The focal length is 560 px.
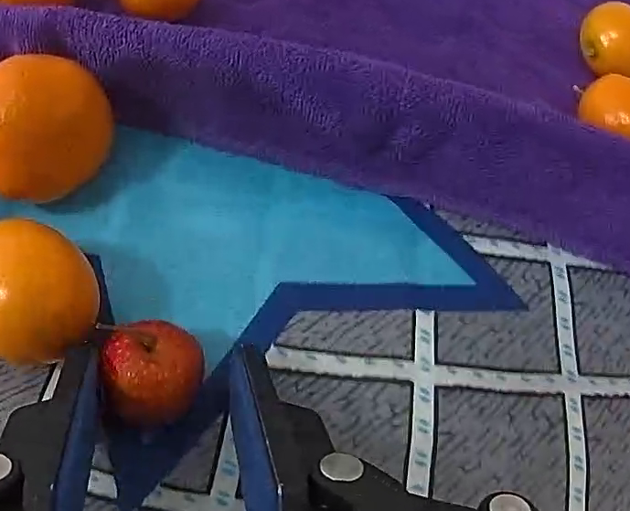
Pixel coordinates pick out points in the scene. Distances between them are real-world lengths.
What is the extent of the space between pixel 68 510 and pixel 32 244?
0.06 m

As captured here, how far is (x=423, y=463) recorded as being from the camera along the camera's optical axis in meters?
0.12

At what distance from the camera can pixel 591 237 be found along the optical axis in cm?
15.3

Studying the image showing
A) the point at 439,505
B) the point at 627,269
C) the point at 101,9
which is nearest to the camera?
the point at 439,505

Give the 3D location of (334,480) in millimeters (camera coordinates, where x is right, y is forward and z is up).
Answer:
(4, 80, -33)

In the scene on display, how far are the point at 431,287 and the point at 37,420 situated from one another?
10.2 cm

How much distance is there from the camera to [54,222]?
5.66 inches

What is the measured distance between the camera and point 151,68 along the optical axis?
14.3 centimetres

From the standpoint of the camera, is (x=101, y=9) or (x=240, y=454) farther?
(x=101, y=9)

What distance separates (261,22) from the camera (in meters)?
0.20

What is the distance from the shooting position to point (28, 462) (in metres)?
0.07

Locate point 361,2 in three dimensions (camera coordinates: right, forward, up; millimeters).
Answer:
(23, 211, 100)

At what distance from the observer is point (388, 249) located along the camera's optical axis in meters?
0.15

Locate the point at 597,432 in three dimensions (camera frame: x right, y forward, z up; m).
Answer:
(0.076, 0.129, -0.045)

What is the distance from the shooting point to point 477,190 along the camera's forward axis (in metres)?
0.15

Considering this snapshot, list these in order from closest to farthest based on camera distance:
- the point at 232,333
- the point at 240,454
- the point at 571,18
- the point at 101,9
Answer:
the point at 240,454, the point at 232,333, the point at 101,9, the point at 571,18

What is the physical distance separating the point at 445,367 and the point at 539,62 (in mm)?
132

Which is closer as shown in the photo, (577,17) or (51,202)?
(51,202)

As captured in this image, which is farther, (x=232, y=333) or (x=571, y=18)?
(x=571, y=18)

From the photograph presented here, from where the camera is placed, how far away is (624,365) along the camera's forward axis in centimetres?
14.1

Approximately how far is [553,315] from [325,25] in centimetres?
12.9

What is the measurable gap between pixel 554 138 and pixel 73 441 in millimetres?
130

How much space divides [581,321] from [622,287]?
0.83 inches
